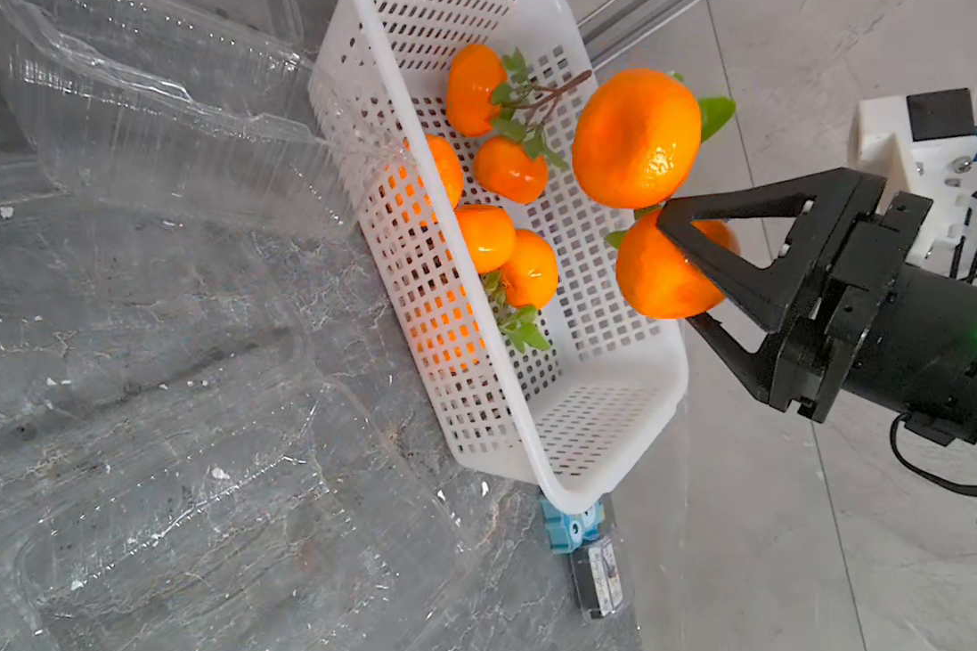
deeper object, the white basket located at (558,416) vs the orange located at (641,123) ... The white basket.
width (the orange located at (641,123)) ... 2.3 inches.
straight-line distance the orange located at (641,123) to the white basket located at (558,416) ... 10.2 inches.
